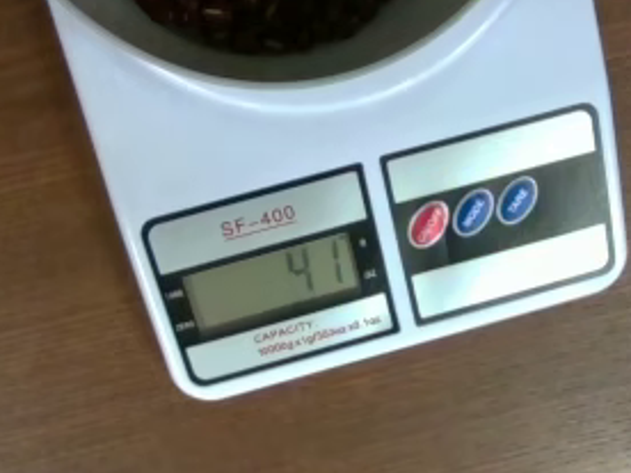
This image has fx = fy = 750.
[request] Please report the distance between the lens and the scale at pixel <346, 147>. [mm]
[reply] About 221 mm from the camera.
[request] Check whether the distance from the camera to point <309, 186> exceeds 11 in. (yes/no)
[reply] no
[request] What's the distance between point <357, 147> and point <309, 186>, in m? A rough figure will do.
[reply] I'd say 0.02 m.
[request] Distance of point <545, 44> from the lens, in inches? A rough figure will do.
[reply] Approximately 9 in.
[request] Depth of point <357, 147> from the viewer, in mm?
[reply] The camera is 222 mm from point <357, 147>.
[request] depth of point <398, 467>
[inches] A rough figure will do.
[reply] Close to 10 in.
